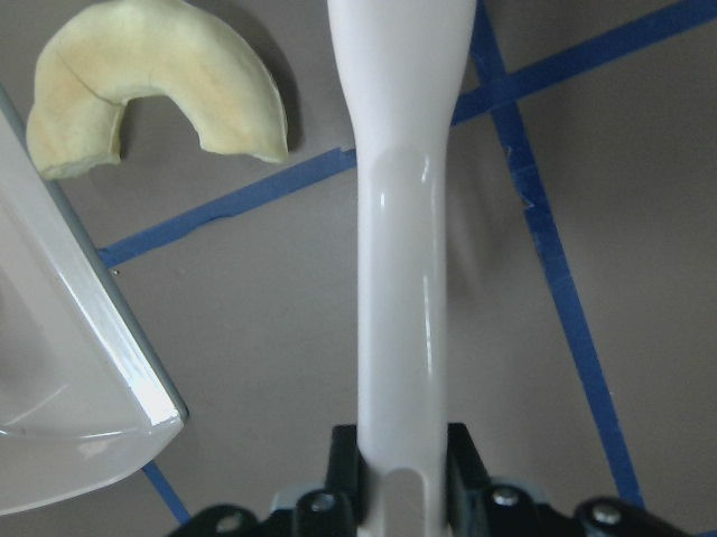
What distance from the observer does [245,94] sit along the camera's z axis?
18.0 cm

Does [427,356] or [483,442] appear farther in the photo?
[483,442]

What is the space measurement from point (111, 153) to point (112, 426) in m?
0.156

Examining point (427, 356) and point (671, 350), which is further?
point (671, 350)

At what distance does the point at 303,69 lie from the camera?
0.197m

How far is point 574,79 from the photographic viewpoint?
0.604 ft

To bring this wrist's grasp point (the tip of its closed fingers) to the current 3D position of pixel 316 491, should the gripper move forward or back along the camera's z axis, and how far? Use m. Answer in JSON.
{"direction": "back", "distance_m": 0.045}

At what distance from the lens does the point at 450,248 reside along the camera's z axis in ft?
0.703

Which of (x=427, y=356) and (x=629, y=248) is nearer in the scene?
(x=427, y=356)

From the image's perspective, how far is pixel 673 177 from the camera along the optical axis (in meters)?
0.191

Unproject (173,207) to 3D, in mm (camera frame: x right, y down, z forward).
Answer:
(-84, -25, 228)

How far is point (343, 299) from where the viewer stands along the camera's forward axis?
0.760 feet

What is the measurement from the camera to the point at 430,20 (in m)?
0.127

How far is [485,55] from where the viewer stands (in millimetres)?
186

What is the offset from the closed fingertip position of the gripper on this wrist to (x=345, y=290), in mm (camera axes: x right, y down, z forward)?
(-20, -49, 70)

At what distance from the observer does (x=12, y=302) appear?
0.260m

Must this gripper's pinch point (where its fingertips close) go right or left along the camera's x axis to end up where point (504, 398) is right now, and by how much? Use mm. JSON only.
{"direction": "right", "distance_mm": 53}

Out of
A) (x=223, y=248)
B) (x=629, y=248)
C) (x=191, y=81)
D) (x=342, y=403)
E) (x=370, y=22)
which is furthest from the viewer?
(x=342, y=403)

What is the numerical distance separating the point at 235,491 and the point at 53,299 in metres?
0.141

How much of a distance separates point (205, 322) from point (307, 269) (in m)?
0.060

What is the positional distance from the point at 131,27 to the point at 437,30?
0.363ft

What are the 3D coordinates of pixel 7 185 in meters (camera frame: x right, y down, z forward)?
(-0.164, -0.037, 0.235)

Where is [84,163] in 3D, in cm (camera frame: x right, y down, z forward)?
(-11.4, -4.1, 20.9)

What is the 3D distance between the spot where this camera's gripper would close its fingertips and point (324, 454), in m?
0.119

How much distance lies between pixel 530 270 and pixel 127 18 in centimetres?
17.6

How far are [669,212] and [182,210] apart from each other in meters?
0.198

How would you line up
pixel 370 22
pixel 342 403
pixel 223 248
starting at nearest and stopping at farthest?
pixel 370 22, pixel 223 248, pixel 342 403
